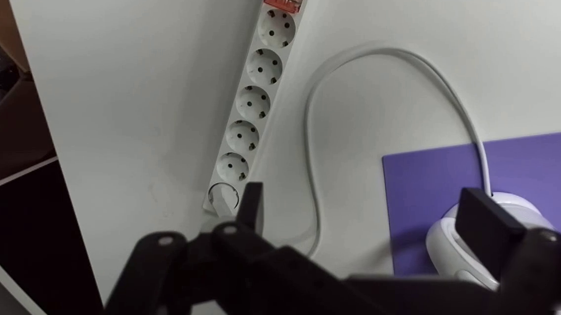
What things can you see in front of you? I can see a power strip with something plugged in, a cable, a flat mat and a rounded device on a table.
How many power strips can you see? Just one.
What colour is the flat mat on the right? The mat is purple.
Find the real distance, not the image one, between the spot at (495, 187) and the plug seen at (221, 201). Give it in inches. Format: JSON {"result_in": 13.3}
